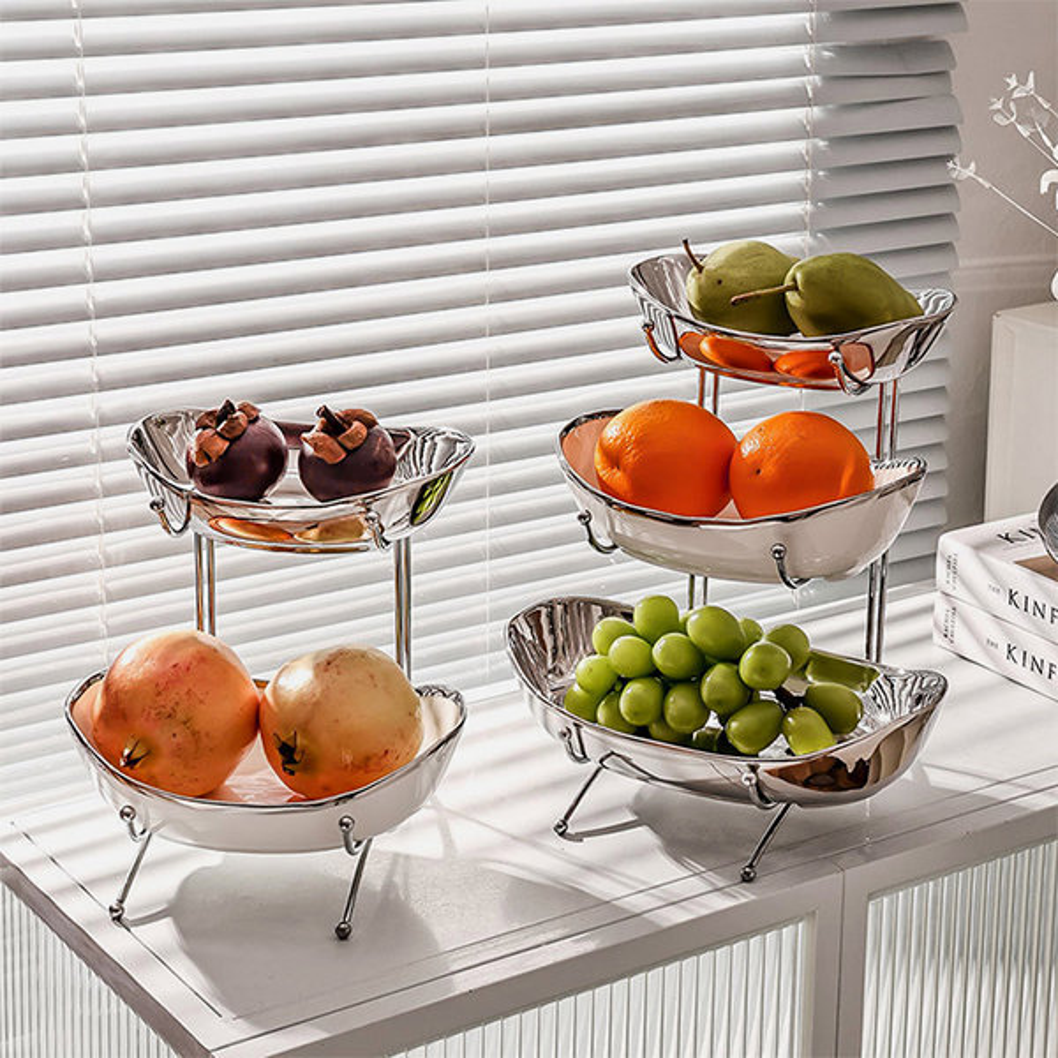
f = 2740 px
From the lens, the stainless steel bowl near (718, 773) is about 167 centimetres away.
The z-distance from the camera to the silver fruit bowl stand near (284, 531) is 163 centimetres.
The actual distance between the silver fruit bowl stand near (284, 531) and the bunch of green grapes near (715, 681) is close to 28 centimetres.
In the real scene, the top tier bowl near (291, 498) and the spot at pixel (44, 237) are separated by 28 centimetres, point to point.
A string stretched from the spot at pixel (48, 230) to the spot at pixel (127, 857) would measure 44 centimetres.
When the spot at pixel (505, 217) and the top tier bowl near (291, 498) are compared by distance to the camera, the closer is the top tier bowl near (291, 498).
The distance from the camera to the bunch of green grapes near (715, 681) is 167 centimetres.
